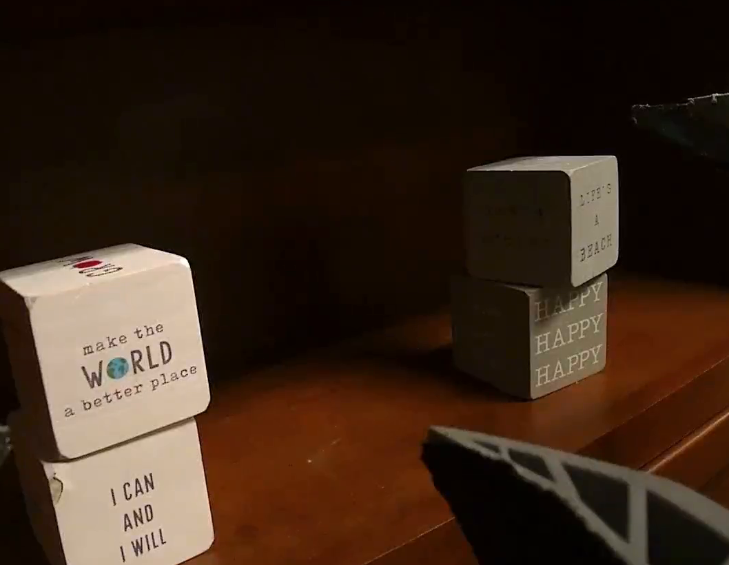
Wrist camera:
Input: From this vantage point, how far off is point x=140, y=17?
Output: roughly 45.4 cm
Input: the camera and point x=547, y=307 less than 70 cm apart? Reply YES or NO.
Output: YES
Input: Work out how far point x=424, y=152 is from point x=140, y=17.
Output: roughly 32.7 cm
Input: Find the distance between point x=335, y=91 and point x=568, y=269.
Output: roughly 28.2 cm
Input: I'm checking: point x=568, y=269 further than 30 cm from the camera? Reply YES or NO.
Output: YES
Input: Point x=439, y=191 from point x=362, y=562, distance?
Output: roughly 45.7 cm
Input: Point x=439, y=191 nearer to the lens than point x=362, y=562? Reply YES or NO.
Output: NO
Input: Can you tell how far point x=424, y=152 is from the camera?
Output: roughly 68.7 cm
